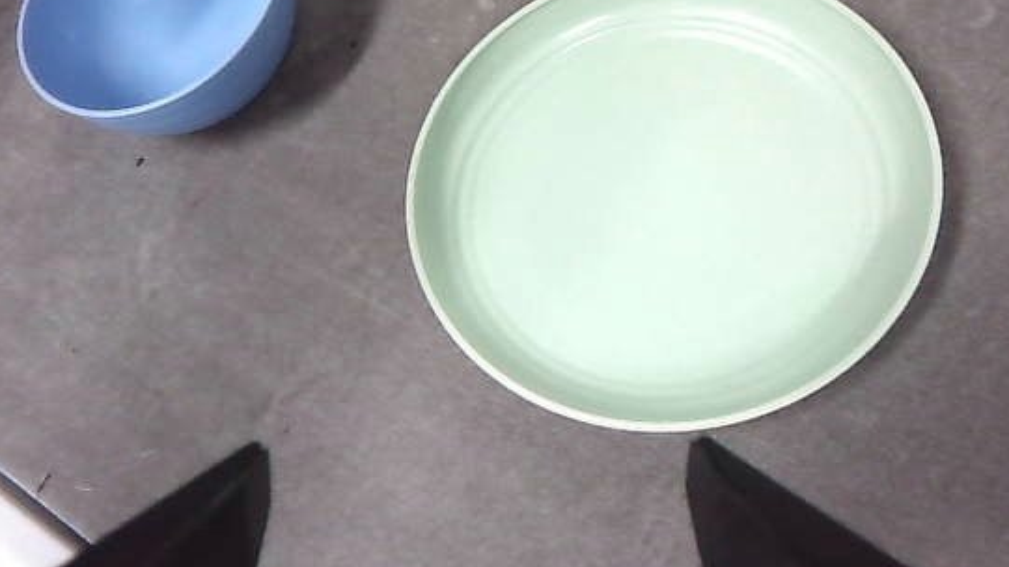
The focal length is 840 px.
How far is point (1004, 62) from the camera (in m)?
0.336
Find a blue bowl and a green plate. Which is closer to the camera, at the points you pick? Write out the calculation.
Blue bowl: at (157, 43), depth ≈ 44.8 cm
Green plate: at (676, 176), depth ≈ 35.0 cm
Depths: 35.0 < 44.8
Closer: green plate
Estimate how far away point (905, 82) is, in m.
0.317
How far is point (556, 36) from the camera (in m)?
0.378
